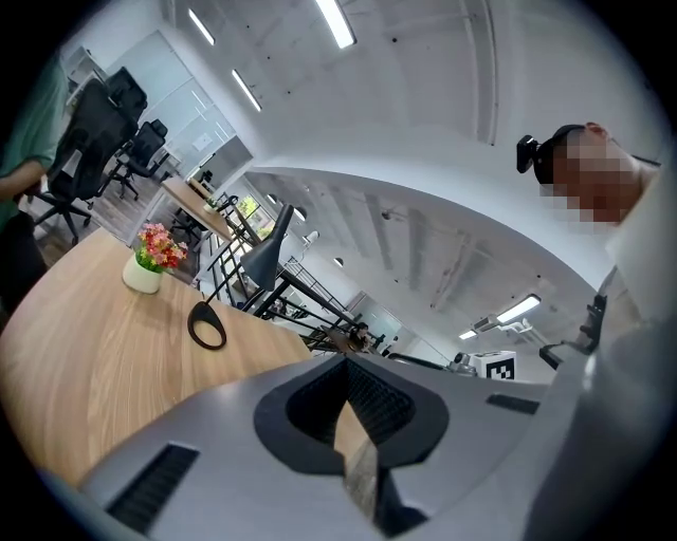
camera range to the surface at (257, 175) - 4.76 m
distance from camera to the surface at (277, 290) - 1.37 m
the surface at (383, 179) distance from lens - 1.30 m
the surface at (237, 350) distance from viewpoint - 0.48 m
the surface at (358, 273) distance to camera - 6.55 m
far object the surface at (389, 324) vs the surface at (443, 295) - The surface at (389, 324)
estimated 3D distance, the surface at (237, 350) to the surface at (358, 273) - 6.17 m
